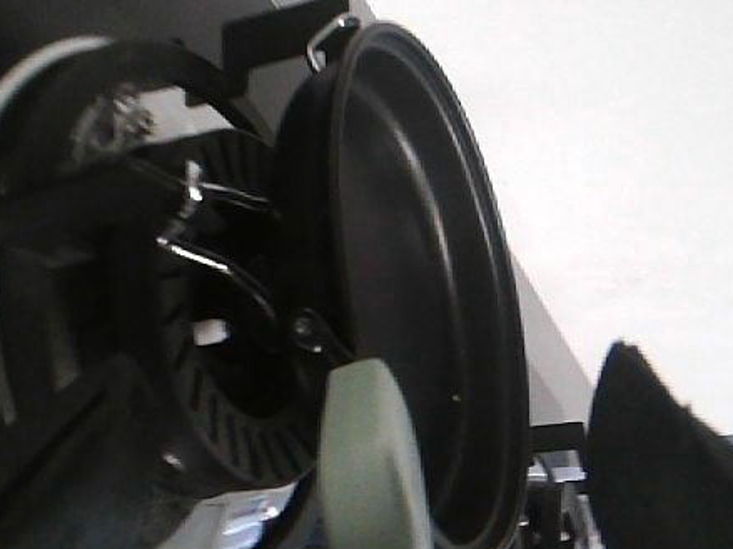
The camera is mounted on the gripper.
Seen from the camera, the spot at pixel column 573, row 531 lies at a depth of 56.5 cm.
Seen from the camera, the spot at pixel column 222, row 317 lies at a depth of 23.0 cm.
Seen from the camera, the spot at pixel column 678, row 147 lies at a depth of 59.7 cm.
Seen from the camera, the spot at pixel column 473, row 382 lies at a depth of 31.5 cm.
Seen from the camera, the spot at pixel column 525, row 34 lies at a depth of 50.3 cm.
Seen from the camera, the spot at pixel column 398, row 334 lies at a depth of 29.8 cm.
